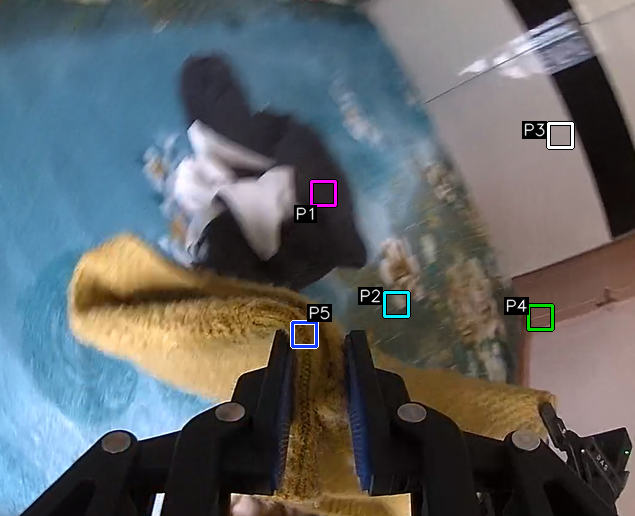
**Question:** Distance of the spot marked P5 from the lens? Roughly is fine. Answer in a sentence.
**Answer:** That's 0.1m.

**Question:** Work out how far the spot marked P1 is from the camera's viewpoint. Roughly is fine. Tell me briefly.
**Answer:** 0.5m.

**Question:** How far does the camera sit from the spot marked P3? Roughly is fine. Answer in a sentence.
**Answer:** I'd estimate 1.4m.

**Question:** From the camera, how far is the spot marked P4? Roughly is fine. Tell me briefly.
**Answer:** 2.7m.

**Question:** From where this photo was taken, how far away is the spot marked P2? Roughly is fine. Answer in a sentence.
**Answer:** That's 0.7m.

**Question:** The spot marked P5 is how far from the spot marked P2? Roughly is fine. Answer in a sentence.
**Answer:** I'd say 0.7m.

